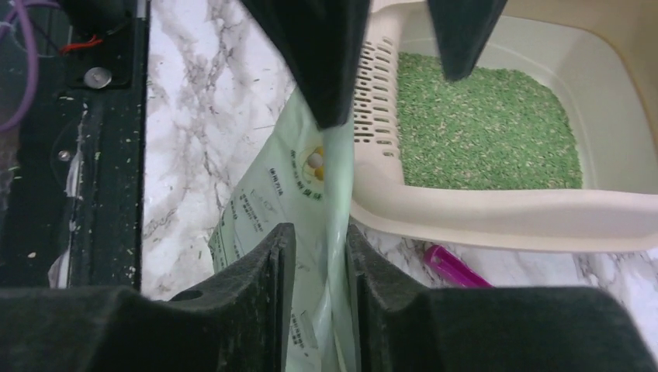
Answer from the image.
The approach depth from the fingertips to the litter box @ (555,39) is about 32.8 centimeters.
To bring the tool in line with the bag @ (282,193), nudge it left.
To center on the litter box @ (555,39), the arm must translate right.
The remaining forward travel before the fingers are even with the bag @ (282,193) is 3.3 centimeters.
